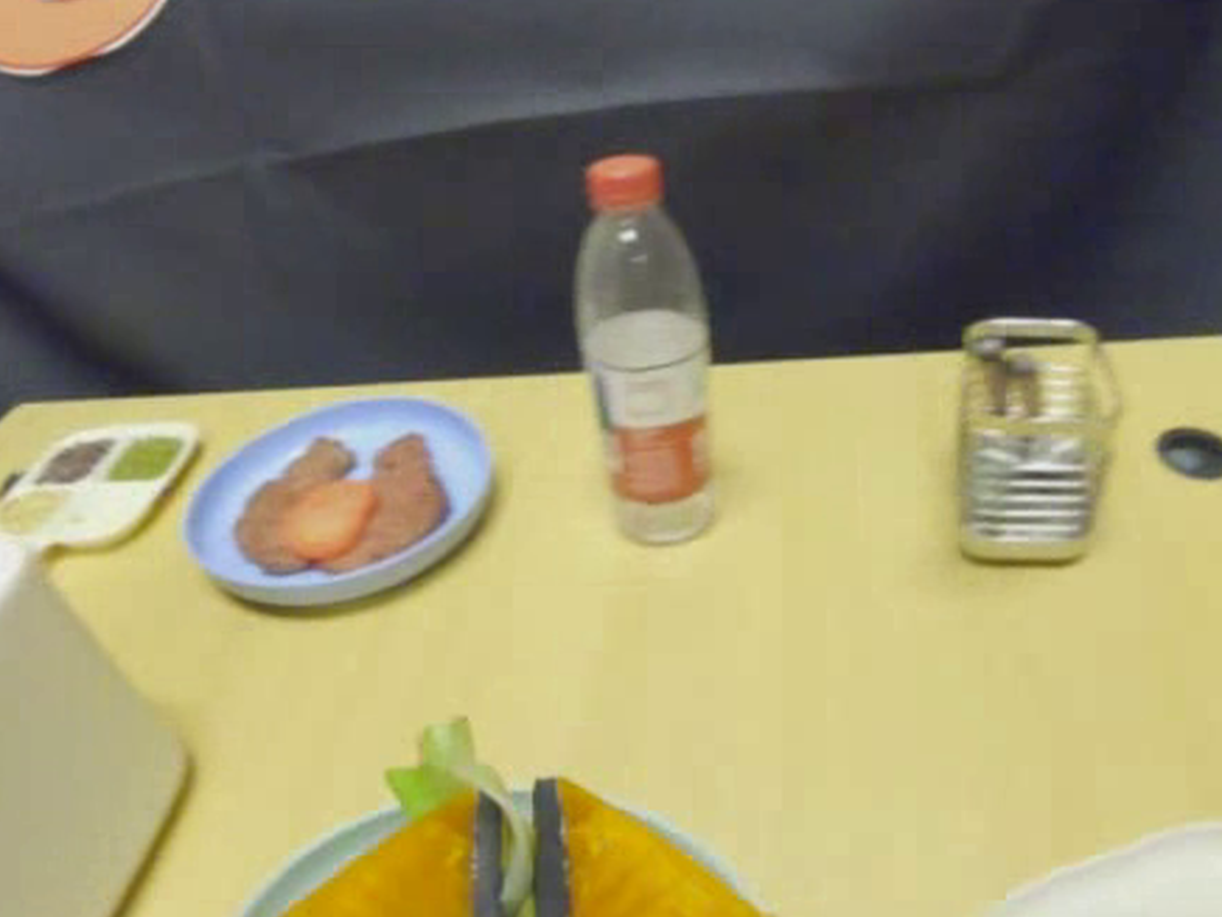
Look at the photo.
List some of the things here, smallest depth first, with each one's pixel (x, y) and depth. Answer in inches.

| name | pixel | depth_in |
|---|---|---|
| metal wire basket | [1038, 413] | 16.5 |
| clear plastic bottle | [640, 301] | 16.9 |
| cooked meat piece | [410, 500] | 21.9 |
| blue plate | [461, 452] | 23.6 |

